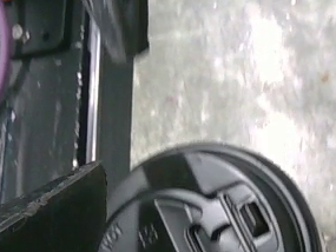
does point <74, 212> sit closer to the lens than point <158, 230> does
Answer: Yes
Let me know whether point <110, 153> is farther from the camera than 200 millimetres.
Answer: Yes
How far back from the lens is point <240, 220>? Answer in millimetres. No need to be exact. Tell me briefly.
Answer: Seen from the camera, point <240, 220> lies at a depth of 147 millimetres.
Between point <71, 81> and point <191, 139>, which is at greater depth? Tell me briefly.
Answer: Of the two, point <71, 81> and point <191, 139>, the farther is point <71, 81>.
